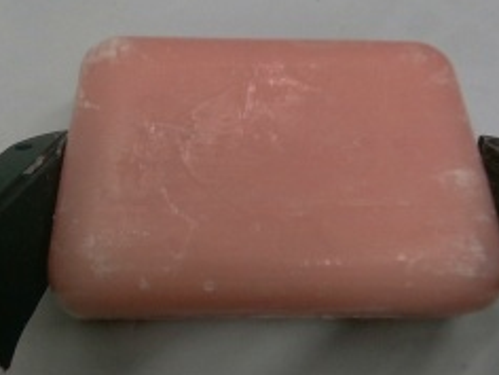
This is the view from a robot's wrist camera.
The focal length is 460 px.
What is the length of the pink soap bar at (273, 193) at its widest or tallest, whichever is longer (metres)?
~0.072 m

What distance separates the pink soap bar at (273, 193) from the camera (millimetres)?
~75 mm

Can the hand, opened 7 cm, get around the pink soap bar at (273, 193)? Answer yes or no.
yes

